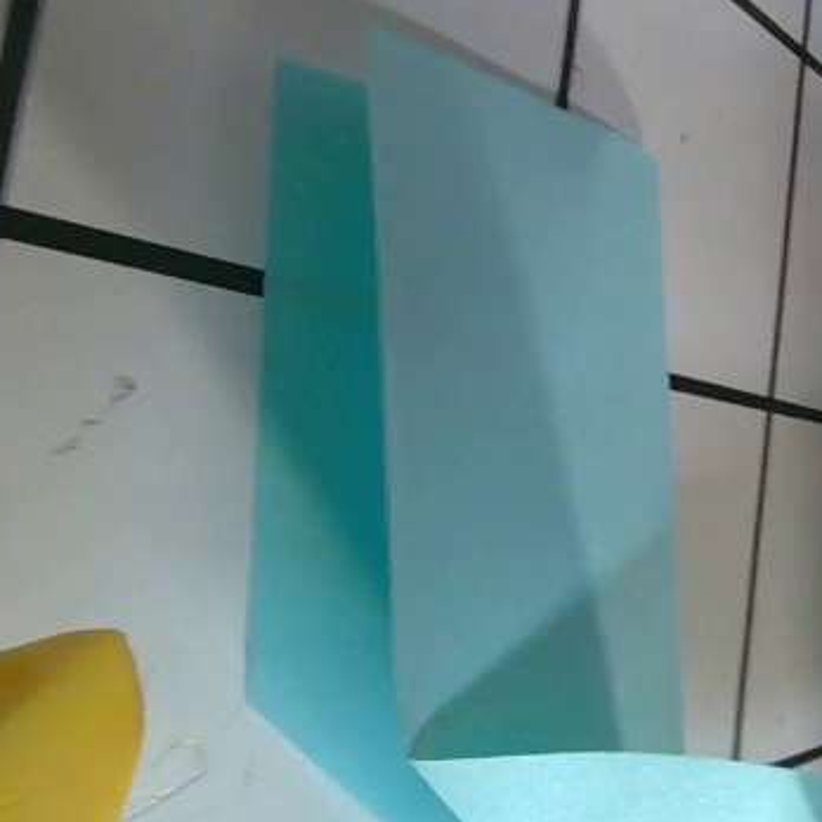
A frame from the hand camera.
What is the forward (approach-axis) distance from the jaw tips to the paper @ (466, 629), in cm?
About 5.9 cm along the axis.
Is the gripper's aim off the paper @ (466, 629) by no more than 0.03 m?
no
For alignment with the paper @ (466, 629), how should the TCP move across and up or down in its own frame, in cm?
It's 0.9 cm left and 5.0 cm down in the gripper's frame.
